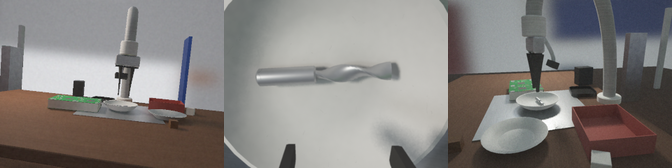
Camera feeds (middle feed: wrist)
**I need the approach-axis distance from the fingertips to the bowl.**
2.3 inches

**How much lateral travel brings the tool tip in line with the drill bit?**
0.6 inches to the left

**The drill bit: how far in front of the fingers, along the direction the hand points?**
1.8 inches

